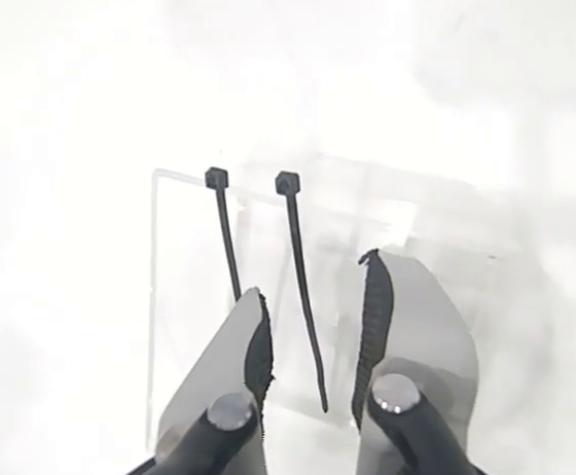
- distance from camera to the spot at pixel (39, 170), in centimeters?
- It's 19.4 cm away.
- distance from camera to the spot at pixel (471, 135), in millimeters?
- 126 mm from the camera.
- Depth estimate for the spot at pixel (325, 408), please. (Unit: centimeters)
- I'd estimate 16.5 cm.
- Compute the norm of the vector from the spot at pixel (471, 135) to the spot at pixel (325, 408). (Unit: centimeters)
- I'd say 10.5 cm.
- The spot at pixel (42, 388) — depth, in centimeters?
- Depth: 22.8 cm.
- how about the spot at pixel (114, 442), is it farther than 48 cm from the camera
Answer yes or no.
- no
